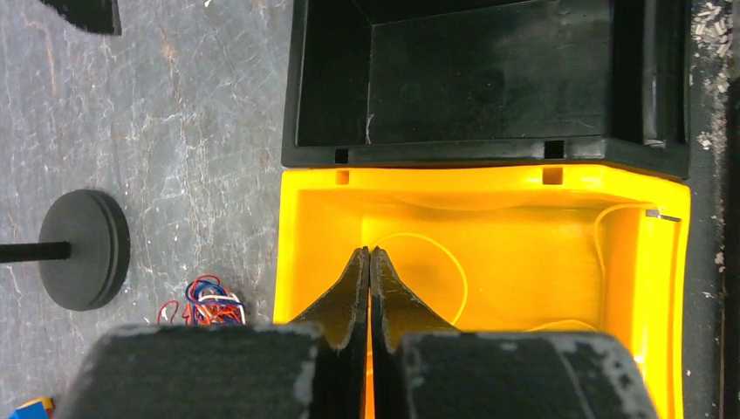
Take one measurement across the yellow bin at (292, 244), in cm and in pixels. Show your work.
Physical span ≈ 18.1 cm
Edge pixels: (277, 270), (683, 294)
Span in the image = √((683 − 277)² + (294 − 270)²) = 407 px
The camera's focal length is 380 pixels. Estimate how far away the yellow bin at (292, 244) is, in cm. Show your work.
Distance = focal length × physical span / span in the image = 380 × 18.1 / 407 = 16.9 cm
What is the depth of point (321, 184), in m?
0.178
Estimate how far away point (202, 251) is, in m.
0.308
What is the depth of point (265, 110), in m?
0.290
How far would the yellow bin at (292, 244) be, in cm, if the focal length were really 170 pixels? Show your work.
Distance = focal length × physical span / span in the image = 170 × 18.1 / 407 = 7.6 cm
